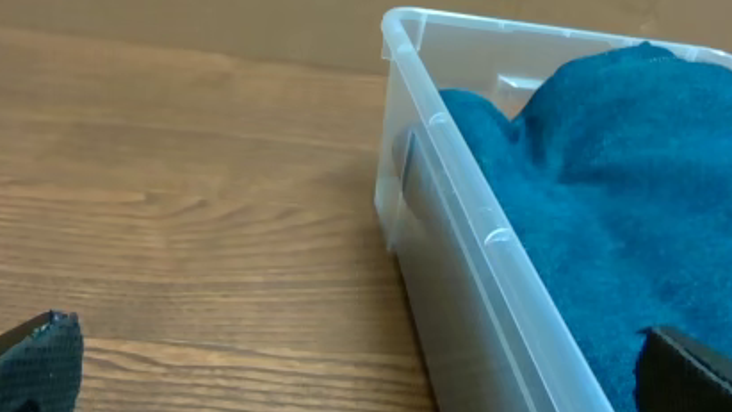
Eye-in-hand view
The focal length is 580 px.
in gripper-cam coordinates, is the container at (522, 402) an up move or a down move? down
Are my finger tips less than 11 cm off from the blue cloth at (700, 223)? no
sideways offset the container vs gripper 4.9 cm right
Robot, how far forward along the gripper's axis is the container from your fingertips? about 4.8 cm
